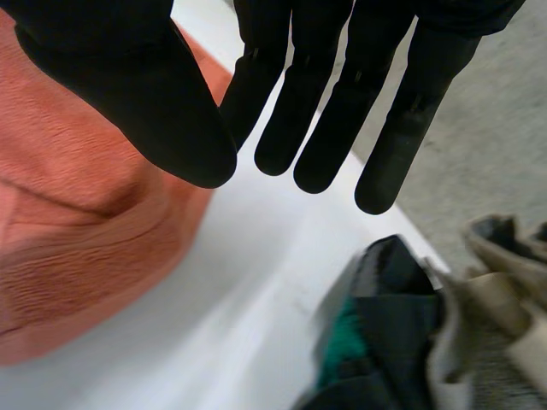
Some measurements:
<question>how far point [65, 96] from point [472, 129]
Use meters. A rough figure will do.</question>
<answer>Around 0.54 m</answer>
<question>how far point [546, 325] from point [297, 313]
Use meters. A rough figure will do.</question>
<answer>Around 0.16 m</answer>
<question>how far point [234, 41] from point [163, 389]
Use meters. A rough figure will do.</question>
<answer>Around 0.52 m</answer>
